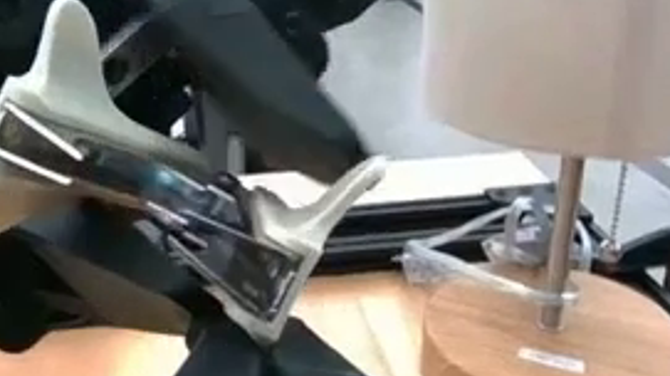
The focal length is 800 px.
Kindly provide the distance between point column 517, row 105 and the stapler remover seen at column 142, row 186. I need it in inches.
11.0
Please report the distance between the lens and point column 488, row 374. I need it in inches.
17.5
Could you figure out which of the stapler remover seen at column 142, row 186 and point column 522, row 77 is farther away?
point column 522, row 77
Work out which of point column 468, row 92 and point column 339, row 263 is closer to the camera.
point column 468, row 92
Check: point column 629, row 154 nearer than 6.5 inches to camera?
nope
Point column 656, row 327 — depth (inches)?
19.3
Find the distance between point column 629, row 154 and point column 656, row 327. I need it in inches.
6.7
